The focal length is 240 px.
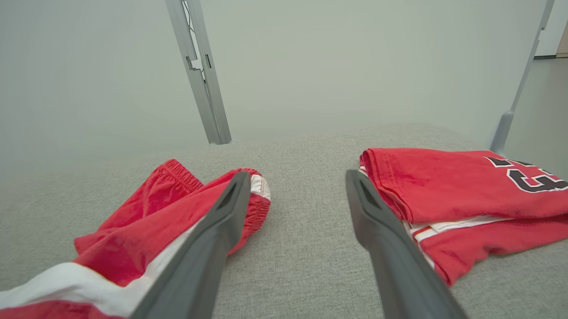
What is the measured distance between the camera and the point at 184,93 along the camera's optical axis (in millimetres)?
698

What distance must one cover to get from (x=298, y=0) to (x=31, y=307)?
0.704 meters

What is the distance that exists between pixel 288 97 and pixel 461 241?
1.961 ft

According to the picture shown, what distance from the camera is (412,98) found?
745 millimetres

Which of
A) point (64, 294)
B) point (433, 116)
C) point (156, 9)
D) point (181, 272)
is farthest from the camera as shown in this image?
point (433, 116)

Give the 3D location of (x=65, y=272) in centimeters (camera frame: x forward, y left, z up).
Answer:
(15.2, 14.3, -7.4)

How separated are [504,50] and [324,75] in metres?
0.562

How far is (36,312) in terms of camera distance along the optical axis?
13.9 centimetres

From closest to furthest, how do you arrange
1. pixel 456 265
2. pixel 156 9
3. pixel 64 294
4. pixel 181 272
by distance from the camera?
pixel 181 272
pixel 64 294
pixel 456 265
pixel 156 9

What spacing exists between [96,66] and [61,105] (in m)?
0.179

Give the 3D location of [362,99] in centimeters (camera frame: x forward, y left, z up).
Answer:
(73.7, -24.5, 18.8)

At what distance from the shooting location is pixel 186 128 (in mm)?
752

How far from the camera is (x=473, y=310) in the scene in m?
0.172

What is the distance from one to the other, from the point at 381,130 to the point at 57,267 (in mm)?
475

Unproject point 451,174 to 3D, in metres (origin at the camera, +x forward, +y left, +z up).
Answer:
(0.270, -0.196, -0.018)

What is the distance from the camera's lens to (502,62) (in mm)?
700

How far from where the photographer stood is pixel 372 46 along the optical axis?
0.661 meters

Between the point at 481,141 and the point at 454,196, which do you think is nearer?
the point at 454,196

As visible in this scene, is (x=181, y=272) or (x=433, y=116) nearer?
(x=181, y=272)

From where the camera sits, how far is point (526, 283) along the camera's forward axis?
0.183 metres

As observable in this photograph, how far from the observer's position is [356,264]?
21.1 centimetres

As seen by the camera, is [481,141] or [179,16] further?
[481,141]

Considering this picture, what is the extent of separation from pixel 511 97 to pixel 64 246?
117.1 centimetres
